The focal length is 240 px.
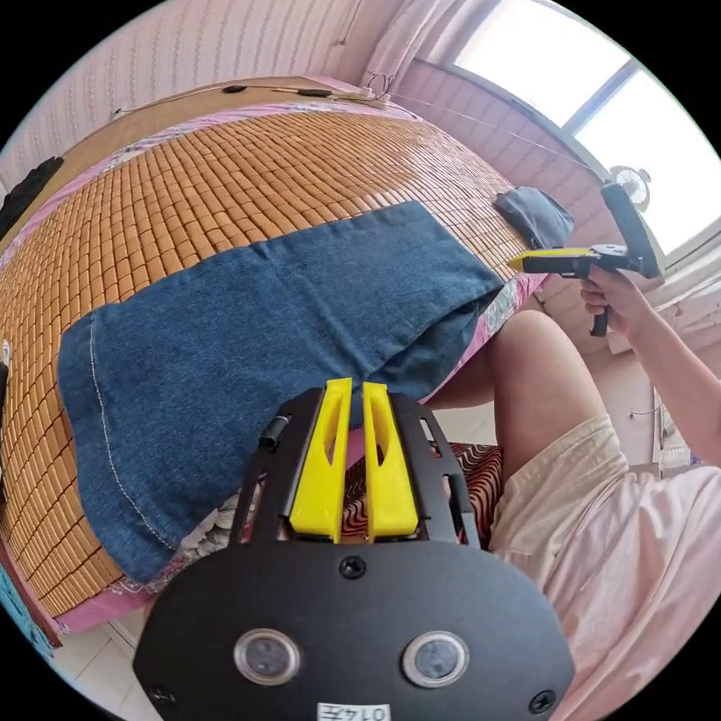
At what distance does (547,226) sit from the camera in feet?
2.060

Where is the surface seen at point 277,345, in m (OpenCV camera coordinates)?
(-0.100, -0.019, 0.281)

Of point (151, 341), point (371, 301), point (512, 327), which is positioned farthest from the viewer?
point (512, 327)

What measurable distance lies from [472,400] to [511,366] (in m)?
0.212

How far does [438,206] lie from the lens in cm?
55.1

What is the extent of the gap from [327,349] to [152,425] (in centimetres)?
22.1

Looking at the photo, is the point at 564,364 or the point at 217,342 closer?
the point at 217,342

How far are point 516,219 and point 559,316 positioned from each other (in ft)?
4.833

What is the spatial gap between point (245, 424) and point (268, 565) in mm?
221

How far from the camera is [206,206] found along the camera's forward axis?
1.177 feet

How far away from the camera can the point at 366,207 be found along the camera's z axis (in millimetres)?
455

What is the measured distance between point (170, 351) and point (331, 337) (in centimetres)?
20.1

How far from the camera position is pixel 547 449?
0.914 feet

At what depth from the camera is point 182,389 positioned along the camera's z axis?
0.220m

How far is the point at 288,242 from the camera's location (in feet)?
1.123

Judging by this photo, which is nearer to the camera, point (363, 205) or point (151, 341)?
point (151, 341)

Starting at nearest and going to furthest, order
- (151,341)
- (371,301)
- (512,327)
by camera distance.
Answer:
(151,341)
(371,301)
(512,327)

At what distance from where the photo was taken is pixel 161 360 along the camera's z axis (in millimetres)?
221

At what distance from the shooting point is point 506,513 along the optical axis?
10.73 inches

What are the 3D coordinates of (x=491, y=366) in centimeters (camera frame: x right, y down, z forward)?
(31.2, 1.1, 52.2)

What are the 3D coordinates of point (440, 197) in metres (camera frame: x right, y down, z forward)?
(0.225, -0.468, 0.577)

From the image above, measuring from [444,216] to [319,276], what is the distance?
42.6 centimetres
